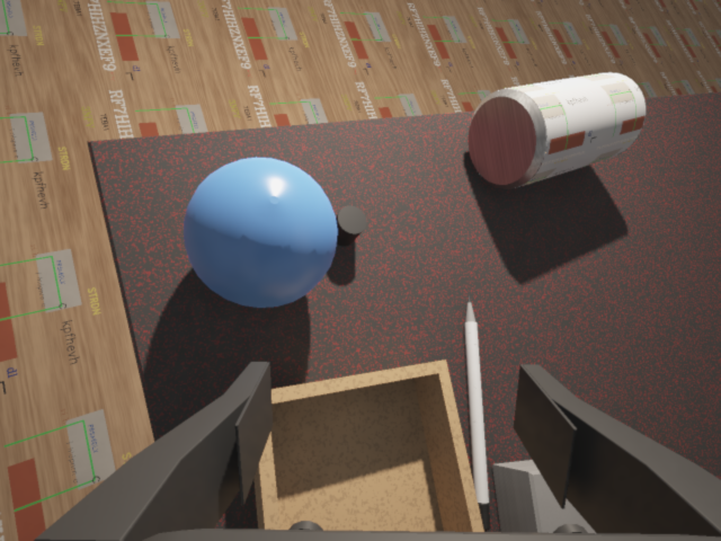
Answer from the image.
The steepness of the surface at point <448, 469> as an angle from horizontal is 90 deg.
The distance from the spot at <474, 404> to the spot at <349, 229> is 13 centimetres.
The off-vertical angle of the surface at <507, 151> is 0 deg.
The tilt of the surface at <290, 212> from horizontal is 11 deg.
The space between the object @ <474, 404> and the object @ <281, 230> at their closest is 10 centimetres.
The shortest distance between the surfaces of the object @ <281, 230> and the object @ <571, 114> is 14 centimetres.
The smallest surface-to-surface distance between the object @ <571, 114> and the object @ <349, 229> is 11 centimetres.
